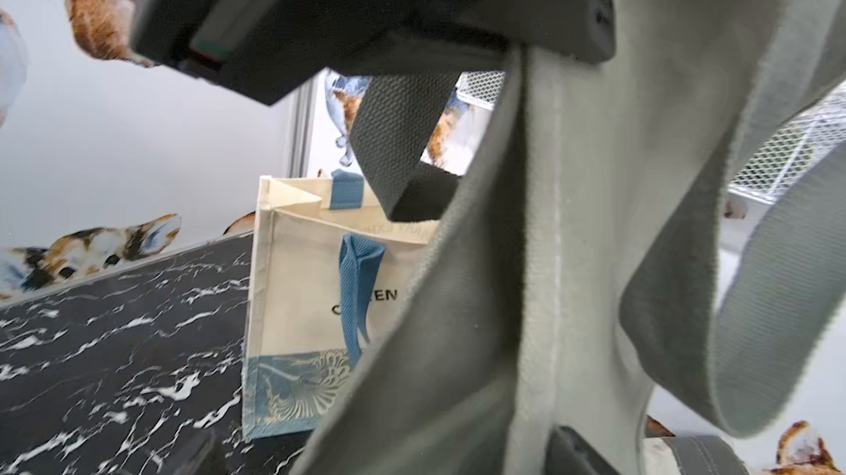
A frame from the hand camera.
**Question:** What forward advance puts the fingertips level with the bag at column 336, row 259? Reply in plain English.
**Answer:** The bag at column 336, row 259 is 24.1 centimetres ahead.

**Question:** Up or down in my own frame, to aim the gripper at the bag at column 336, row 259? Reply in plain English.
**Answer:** Shift down.

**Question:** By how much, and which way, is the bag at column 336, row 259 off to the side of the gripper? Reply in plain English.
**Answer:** 5.0 centimetres to the left.

